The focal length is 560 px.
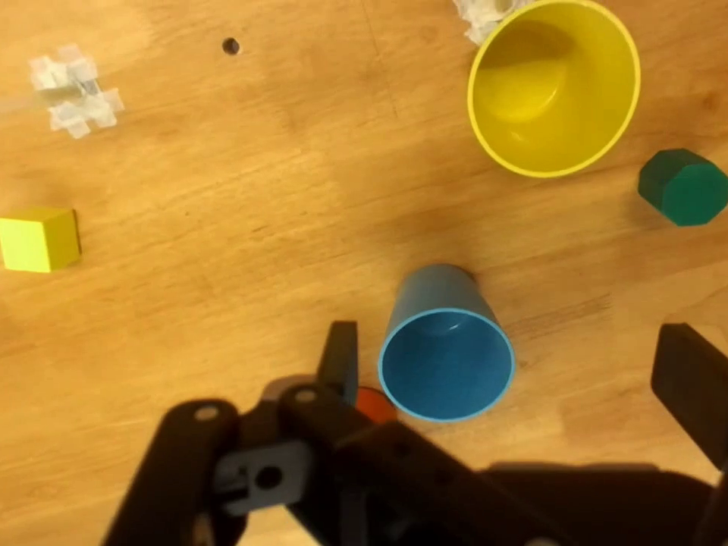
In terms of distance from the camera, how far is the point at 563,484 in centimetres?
9.0

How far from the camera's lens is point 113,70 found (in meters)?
0.33

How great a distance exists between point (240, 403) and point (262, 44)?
25.6 centimetres

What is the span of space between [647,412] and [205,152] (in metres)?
0.37

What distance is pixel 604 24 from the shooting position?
0.24 meters

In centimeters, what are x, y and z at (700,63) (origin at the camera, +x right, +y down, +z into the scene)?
(19.2, -12.0, 30.7)

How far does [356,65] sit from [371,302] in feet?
0.51

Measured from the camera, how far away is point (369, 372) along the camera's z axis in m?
0.41

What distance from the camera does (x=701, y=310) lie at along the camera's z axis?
1.224 feet

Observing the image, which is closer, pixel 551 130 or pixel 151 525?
pixel 151 525

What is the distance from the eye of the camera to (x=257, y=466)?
0.372ft

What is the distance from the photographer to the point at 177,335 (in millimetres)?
407

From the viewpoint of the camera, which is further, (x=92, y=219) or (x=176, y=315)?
(x=176, y=315)

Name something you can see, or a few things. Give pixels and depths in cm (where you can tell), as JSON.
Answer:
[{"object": "dark green block", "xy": [686, 188], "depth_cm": 30.1}, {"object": "yellow cup", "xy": [556, 86], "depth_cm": 31.4}, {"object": "orange cup", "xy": [376, 405]}, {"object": "blue cup", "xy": [447, 365], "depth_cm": 35.7}, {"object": "small yellow block", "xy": [37, 240], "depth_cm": 35.3}]

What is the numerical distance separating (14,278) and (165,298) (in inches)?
4.03

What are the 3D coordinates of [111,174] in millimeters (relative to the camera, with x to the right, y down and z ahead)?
(-157, -61, 360)

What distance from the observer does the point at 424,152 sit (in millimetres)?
339
